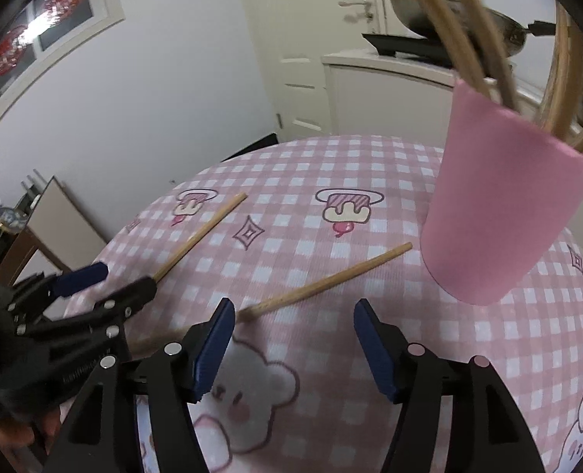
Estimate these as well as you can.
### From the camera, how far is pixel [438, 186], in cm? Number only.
11.0

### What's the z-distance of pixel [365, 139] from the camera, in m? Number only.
0.243

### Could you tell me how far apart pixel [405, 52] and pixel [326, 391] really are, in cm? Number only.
48.2

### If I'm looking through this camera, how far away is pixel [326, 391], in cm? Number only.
10.1

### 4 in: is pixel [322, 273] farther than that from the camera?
yes

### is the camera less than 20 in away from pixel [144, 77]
no

